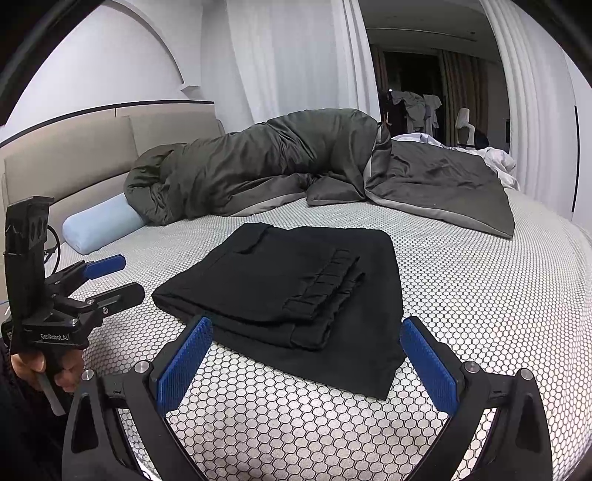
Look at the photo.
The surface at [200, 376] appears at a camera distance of 19 centimeters.
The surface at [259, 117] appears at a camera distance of 220 centimeters.
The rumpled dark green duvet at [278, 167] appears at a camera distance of 85 centimeters.
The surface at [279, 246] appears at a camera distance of 36 centimeters.
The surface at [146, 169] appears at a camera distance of 86 centimeters.
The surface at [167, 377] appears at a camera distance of 6 centimeters.
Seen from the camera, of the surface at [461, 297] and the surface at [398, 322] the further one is the surface at [461, 297].
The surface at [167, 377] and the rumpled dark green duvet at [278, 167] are 88 centimeters apart.
